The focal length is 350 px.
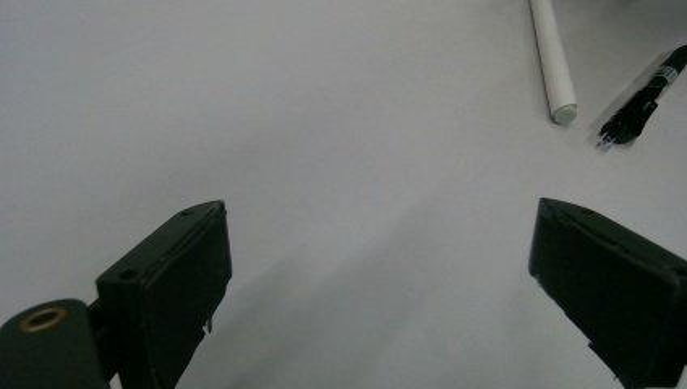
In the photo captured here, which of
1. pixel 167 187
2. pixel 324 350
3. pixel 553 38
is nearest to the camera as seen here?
pixel 324 350

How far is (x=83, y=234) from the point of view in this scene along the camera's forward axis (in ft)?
0.417

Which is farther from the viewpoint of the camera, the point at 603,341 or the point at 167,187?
the point at 167,187

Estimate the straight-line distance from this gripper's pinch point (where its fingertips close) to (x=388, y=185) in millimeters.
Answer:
43

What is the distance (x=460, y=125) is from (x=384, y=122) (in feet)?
0.132

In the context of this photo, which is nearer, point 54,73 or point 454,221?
point 454,221

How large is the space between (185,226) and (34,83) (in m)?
0.151

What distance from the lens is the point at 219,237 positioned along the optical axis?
87mm

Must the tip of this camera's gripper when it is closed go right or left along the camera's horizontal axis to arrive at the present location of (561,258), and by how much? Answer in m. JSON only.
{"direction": "right", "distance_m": 0.040}

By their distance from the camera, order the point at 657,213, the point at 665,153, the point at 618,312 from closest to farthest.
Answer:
the point at 618,312 < the point at 657,213 < the point at 665,153

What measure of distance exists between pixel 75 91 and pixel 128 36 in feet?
0.153

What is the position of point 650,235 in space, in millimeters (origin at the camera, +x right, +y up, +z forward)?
(136, -18, 155)

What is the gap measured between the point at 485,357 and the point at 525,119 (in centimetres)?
12.9

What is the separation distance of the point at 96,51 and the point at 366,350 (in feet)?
0.644

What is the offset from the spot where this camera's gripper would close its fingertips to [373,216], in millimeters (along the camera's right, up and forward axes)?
(3, -1, 31)

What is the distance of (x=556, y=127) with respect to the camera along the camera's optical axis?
0.189 m

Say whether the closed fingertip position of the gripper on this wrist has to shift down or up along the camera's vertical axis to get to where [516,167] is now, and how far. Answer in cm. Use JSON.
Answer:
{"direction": "up", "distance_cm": 2.0}

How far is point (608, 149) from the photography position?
0.183 m

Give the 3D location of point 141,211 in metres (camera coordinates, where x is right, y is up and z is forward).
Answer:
(-0.078, -0.006, 0.135)

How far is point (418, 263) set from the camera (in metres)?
0.136

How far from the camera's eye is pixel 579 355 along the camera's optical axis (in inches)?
4.82

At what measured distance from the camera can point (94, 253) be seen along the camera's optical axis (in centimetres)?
12.4

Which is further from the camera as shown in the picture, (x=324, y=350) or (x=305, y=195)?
(x=305, y=195)

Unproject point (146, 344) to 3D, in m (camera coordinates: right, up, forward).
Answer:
(-0.034, -0.026, 0.061)

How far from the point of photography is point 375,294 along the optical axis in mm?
127

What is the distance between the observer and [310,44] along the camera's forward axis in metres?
0.204

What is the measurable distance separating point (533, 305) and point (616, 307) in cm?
7.1
